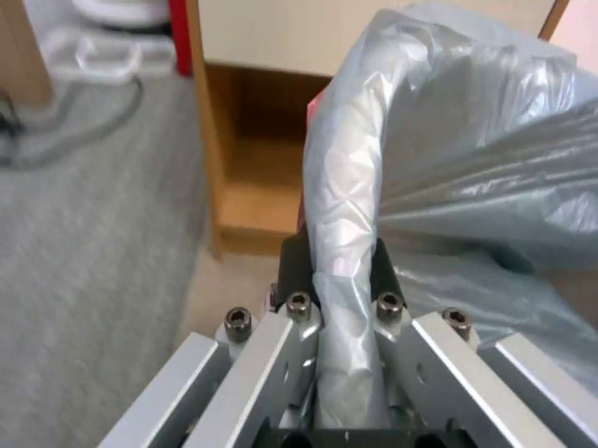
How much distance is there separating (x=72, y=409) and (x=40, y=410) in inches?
1.43

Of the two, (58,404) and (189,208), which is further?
(189,208)

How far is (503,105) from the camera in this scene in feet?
0.413

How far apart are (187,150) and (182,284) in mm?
285

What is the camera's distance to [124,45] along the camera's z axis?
89.9cm

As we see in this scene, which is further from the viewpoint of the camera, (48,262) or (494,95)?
(48,262)

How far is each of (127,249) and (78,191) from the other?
163 mm

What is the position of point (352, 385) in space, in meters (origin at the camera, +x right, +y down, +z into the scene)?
(0.016, 0.036, 0.089)

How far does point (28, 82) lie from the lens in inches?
26.95

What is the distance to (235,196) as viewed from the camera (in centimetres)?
52.5

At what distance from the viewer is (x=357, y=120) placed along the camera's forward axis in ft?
0.333

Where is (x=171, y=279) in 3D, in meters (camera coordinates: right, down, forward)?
(-0.212, 0.070, 0.504)

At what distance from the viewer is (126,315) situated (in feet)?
1.504

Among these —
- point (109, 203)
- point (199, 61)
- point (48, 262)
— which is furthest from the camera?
point (109, 203)

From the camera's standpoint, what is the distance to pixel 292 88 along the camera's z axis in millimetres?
666

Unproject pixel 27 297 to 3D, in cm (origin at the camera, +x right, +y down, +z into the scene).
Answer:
(-40.8, 8.3, 45.3)

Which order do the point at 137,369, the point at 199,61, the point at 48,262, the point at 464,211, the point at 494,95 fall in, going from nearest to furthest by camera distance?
the point at 494,95 < the point at 464,211 < the point at 199,61 < the point at 137,369 < the point at 48,262

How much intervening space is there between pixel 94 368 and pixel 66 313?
0.289 ft

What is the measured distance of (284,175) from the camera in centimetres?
57.1

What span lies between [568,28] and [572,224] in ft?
2.401

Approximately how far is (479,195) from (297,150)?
1.604 ft

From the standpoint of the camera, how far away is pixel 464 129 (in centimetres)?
13.3

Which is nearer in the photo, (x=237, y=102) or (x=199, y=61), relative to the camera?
(x=199, y=61)
